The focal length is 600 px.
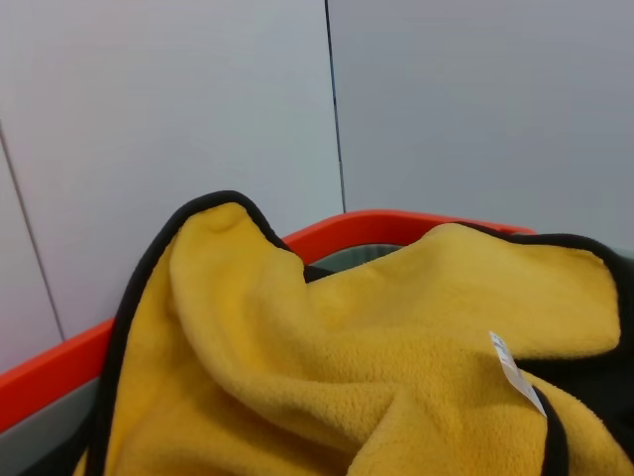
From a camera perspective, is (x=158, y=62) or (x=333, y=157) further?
(x=333, y=157)

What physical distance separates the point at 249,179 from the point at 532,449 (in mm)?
344

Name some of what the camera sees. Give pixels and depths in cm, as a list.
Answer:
- yellow towel (337, 368): 25.1 cm

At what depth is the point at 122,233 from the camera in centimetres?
39.1

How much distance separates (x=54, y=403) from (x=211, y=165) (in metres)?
0.22

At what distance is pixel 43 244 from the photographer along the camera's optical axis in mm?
339

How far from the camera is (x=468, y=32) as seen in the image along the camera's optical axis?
0.56m

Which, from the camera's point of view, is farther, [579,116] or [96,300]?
[579,116]

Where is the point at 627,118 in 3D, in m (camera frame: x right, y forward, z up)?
(0.273, 0.526, 0.105)

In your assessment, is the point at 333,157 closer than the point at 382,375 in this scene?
No

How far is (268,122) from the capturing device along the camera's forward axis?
20.66 inches

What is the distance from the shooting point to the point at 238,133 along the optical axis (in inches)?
19.36

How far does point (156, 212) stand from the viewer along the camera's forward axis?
0.42 m

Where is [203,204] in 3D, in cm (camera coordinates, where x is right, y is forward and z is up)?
(-6.4, 36.4, 2.2)

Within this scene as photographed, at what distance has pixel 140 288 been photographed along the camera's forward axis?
0.32m

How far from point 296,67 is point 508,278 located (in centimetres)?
31.4

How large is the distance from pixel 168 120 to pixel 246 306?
0.585ft

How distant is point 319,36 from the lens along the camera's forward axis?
22.75 inches
